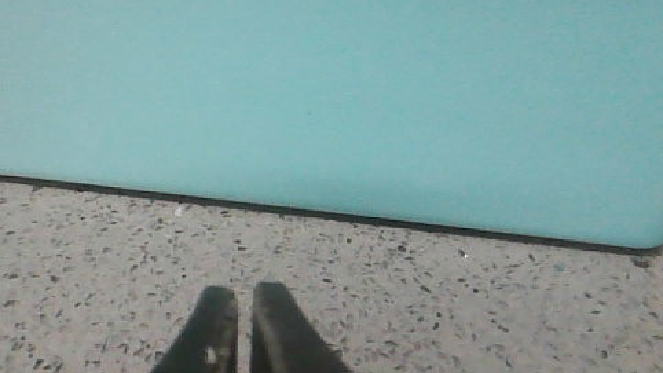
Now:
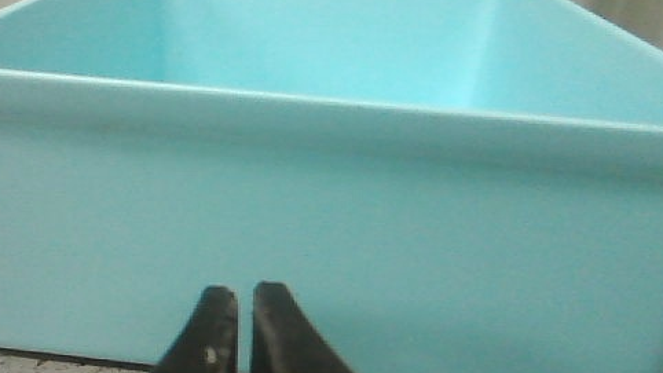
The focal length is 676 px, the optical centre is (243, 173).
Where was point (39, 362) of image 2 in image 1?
[34, 188]
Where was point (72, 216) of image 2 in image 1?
[58, 22]
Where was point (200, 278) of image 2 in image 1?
[202, 95]
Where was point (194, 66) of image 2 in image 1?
out of view
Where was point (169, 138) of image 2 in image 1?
out of view
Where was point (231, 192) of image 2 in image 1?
out of view
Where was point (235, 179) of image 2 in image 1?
out of view
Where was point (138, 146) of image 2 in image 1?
out of view
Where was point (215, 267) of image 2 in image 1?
[218, 82]
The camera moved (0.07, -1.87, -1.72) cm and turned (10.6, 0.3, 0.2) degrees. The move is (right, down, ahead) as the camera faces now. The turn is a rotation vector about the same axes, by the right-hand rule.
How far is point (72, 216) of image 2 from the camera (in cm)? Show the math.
Match in image 1: (58, 22)
Lens distortion: small
Without the rotation = (58, 22) rotated by (-10.6, -0.3, -0.2) degrees = (58, 150)
Shift in y = 150 - 216 = -66 px
Pixels from centre = 150 - 173 = -23 px
Depth = (focal length * move down - pixels from centre * move ahead) / shift = (676 * (-1.87) - (-23) * (-1.72)) / (-66) = (-1264.12 - 39.56) / (-66) = -1303.68 / (-66) = 19.8 cm
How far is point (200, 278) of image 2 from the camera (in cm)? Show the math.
Match in image 1: (202, 95)
Lens distortion: small
Without the rotation = (202, 95) rotated by (-10.6, -0.3, -0.2) degrees = (199, 221)
Shift in y = 221 - 278 = -57 px
Pixels from centre = 221 - 173 = 48 px
Depth = (focal length * move down - pixels from centre * move ahead) / shift = (676 * (-1.87) - 48 * (-1.72)) / (-57) = (-1264.12 - (-82.56)) / (-57) = -1181.56 / (-57) = 20.7 cm
